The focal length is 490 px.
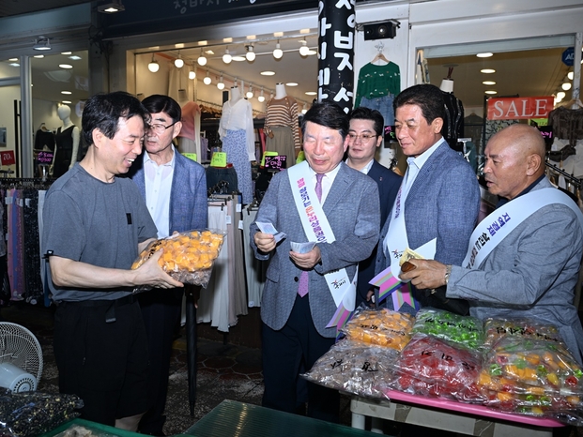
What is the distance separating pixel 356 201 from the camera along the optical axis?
2.48 m

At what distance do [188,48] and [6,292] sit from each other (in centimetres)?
391

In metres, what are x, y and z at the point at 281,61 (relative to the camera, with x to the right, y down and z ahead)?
(-0.17, -2.57, 7.95)

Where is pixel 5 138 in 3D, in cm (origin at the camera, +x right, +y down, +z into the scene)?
(-518, -145, 867)

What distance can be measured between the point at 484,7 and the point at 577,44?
98cm

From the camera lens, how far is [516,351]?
1.60 metres

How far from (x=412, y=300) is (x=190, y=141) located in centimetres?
464

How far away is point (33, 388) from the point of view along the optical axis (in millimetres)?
2021

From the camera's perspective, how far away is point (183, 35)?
6.47m

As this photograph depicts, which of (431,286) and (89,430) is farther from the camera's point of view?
(431,286)

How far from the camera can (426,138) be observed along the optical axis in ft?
8.13

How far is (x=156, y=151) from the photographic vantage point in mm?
2900

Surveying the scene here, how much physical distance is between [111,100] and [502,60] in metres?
5.30

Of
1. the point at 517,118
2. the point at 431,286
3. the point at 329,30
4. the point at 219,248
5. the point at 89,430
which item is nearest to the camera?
the point at 89,430

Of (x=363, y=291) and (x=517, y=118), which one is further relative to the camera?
(x=517, y=118)

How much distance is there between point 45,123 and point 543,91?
7.22 metres

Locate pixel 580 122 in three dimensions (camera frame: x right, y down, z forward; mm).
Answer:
(2793, -930, 4788)

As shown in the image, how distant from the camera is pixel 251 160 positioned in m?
6.10

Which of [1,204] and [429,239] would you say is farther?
[1,204]

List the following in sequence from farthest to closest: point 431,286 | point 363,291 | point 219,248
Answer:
point 363,291 → point 219,248 → point 431,286

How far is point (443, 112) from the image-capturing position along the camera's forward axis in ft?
8.24

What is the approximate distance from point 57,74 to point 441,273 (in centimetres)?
827

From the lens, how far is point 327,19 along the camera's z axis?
3.96 metres
